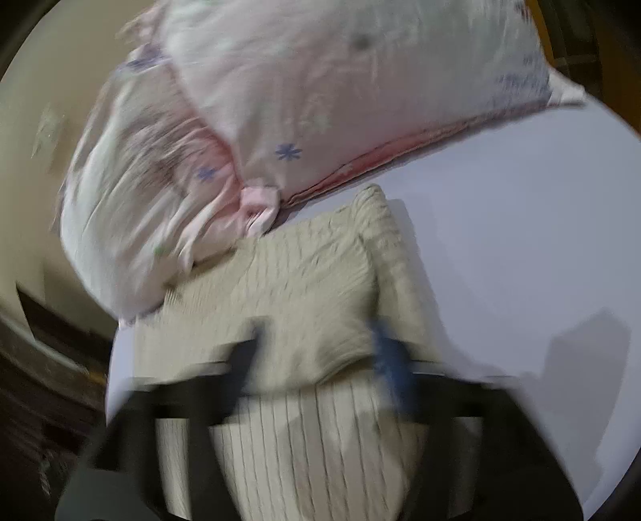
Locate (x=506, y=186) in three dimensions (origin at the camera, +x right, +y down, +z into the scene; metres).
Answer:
(0.151, -0.061, 0.148)

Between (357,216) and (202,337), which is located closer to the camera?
(357,216)

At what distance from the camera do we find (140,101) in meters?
0.185

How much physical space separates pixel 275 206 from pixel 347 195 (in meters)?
0.079

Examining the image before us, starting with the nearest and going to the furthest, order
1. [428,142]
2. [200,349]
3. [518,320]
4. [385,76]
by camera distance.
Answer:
[518,320]
[385,76]
[428,142]
[200,349]

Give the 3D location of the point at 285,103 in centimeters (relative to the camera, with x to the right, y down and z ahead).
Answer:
(-2.8, -13.4, 17.5)

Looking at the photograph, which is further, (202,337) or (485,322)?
(202,337)

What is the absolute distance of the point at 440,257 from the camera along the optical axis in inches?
6.44

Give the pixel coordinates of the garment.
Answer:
(313,289)

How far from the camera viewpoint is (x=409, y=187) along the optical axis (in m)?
0.203

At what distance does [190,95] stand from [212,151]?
0.253 ft

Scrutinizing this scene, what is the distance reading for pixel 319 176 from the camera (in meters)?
0.243

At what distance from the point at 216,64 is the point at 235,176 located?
0.143 metres

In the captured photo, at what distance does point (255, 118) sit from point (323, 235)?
12.3 centimetres

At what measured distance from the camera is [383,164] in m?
0.231

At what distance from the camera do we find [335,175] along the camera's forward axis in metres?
0.243

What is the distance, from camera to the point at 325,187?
25.3 cm

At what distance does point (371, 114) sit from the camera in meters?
0.184
